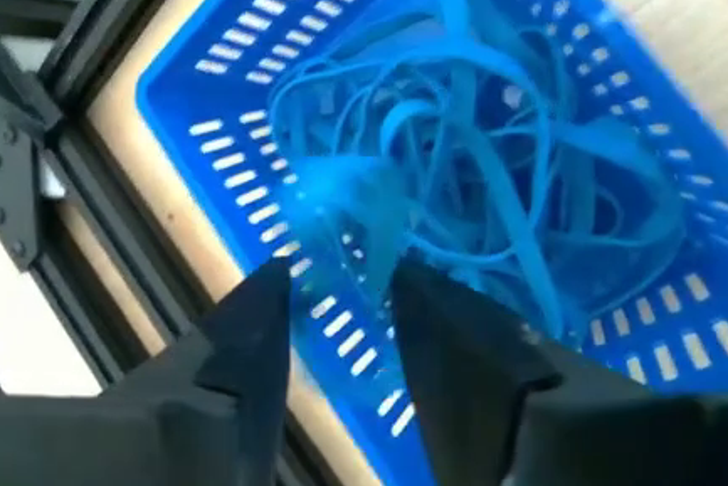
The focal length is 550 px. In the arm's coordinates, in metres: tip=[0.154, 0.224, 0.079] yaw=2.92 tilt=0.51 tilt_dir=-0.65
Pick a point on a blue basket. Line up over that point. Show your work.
Blue basket: at (717, 332)
Going straight down, the gripper lands at: (414, 234)
Error right in the picture ≈ 0.073 m
Error up in the picture ≈ -0.015 m
Picture right, in the arm's axes = (cos(yaw), sin(yaw)) = (cos(2.92), sin(2.92)) = (-0.976, 0.220)
Picture up, in the arm's axes = (-sin(yaw), cos(yaw)) = (-0.220, -0.976)
Move = error right × picture right + error up × picture up = 0.073 × (-0.976, 0.220) + (-0.015) × (-0.220, -0.976) = (-0.068, 0.031) m
New position = tip + move = (0.154, 0.224) + (-0.068, 0.031) = (0.086, 0.255) m
Length of the move = √((-0.068)² + 0.031²) = 0.075 m
Lined up already (within 0.02 m)? 0.075 ≥ 0.02, so no
